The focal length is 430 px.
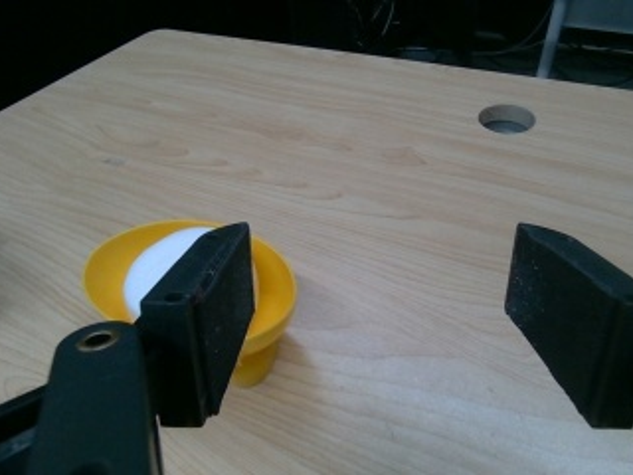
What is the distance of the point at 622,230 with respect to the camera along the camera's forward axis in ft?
0.90

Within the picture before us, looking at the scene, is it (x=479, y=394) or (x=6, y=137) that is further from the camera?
(x=6, y=137)

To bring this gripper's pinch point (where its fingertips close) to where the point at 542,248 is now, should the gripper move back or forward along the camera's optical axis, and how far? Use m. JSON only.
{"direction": "back", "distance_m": 0.026}

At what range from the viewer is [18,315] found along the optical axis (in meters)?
0.30

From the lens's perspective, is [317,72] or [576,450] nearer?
[576,450]

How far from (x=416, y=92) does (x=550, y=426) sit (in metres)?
0.33

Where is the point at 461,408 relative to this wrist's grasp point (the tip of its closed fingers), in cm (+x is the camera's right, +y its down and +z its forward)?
(5.8, 8.1, 10.2)

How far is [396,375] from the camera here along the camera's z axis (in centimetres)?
23.2

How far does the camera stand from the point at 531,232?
92 millimetres

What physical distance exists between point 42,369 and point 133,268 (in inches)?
4.11

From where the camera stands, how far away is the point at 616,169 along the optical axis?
0.32m

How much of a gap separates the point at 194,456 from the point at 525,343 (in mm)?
185

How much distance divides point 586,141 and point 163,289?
1.240 ft

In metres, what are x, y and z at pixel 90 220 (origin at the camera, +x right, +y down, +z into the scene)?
(-0.185, -0.014, 0.364)

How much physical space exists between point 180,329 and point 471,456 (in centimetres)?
18.3

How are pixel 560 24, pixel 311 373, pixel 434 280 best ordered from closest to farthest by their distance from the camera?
pixel 311 373
pixel 434 280
pixel 560 24

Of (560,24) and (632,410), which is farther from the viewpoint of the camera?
(560,24)

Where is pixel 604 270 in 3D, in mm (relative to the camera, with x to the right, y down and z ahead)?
(52, 6, 74)

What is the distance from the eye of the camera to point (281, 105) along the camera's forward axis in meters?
0.45

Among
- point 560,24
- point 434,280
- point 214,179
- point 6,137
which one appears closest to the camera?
point 434,280

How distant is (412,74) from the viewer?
0.46 m

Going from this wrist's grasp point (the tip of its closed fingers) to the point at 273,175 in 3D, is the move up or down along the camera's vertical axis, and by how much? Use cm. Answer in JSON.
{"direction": "up", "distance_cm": 6.0}

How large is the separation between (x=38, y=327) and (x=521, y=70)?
1786 mm

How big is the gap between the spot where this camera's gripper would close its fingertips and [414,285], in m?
0.17

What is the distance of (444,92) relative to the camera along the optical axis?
426 mm

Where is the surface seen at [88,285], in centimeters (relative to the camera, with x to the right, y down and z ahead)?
(-12.0, 2.6, 23.5)

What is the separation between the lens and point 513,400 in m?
0.21
